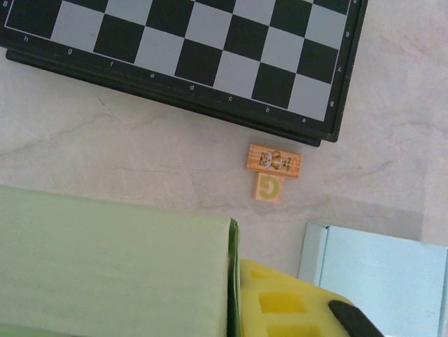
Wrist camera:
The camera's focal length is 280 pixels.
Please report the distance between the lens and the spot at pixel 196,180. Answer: 12.1 inches.
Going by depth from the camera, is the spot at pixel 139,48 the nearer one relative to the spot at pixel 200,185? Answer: Yes.
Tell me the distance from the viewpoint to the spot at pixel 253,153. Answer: 11.9 inches.
